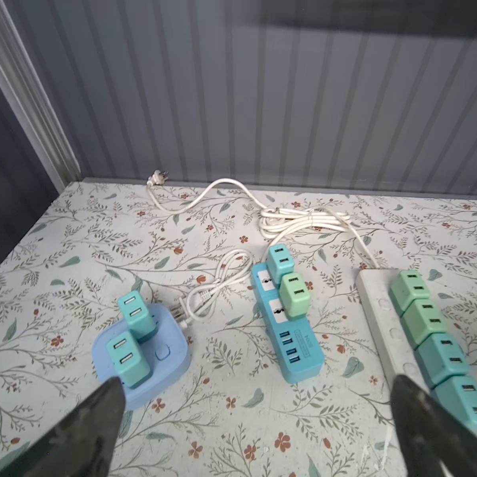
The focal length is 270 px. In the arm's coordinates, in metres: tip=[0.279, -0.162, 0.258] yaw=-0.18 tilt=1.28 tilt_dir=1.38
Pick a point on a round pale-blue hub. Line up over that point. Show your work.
Round pale-blue hub: at (164, 355)
Where the gripper would land: below the image
Gap right in the image ≈ -0.099 m
Gap up in the image ≈ 0.110 m
Image right, in the arm's axes = (cos(yaw), sin(yaw)) = (cos(-0.18), sin(-0.18)) = (0.984, -0.179)
Image up, in the arm's axes = (-sin(yaw), cos(yaw)) = (0.179, 0.984)
Move = gap right × image right + gap up × image up = -0.099 × (0.984, -0.179) + 0.110 × (0.179, 0.984) = (-0.078, 0.126) m
New position = tip + move = (0.279, -0.162) + (-0.078, 0.126) = (0.201, -0.036) m
Length of the move = √((-0.078)² + 0.126²) = 0.148 m
Already lined up (within 0.02 m)? 0.148 ≥ 0.02, so no
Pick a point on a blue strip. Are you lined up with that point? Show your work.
Blue strip: at (291, 343)
Where the gripper would land: below the image
Gap right in the image ≈ 0.055 m
Gap up in the image ≈ 0.125 m
Image right, in the arm's axes = (cos(yaw), sin(yaw)) = (cos(-0.18), sin(-0.18)) = (0.984, -0.179)
Image up, in the arm's axes = (-sin(yaw), cos(yaw)) = (0.179, 0.984)
Move = gap right × image right + gap up × image up = 0.055 × (0.984, -0.179) + 0.125 × (0.179, 0.984) = (0.076, 0.113) m
New position = tip + move = (0.279, -0.162) + (0.076, 0.113) = (0.355, -0.049) m
Length of the move = √(0.076² + 0.113²) = 0.136 m
Lined up (within 0.02 m)? 0.136 ≥ 0.02, so no
